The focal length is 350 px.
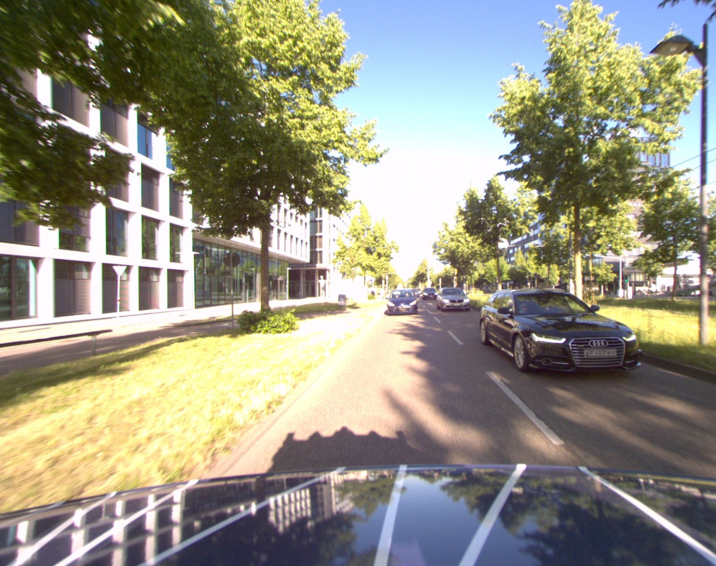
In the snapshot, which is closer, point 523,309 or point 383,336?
point 523,309

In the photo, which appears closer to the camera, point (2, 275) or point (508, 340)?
point (508, 340)

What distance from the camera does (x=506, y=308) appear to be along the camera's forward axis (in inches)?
329

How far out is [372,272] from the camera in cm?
3982

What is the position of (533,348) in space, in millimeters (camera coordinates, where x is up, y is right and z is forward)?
(-1187, 3249, 5981)

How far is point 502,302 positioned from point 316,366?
455 centimetres

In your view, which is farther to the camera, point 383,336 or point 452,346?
point 383,336

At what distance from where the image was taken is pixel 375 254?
3890 cm

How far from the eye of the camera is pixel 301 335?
12.5 m

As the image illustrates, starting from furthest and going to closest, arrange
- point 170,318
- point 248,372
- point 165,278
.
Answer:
1. point 165,278
2. point 170,318
3. point 248,372

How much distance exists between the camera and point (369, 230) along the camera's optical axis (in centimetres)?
4165

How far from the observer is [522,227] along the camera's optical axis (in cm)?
1935

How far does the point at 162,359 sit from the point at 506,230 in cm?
1848

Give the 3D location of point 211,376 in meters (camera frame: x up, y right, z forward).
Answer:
(-1.75, -2.67, 6.97)

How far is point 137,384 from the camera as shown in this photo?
6507 mm

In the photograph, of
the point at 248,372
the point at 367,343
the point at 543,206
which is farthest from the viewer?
the point at 543,206

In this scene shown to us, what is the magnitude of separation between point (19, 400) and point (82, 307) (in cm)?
1790

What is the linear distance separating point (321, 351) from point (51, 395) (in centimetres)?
483

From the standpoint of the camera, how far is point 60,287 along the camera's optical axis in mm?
19897

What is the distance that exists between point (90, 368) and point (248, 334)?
4.48m

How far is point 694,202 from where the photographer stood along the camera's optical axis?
18.6 m

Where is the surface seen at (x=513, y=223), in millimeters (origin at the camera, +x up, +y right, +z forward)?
(3456, 9187, 19384)

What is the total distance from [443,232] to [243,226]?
109 ft
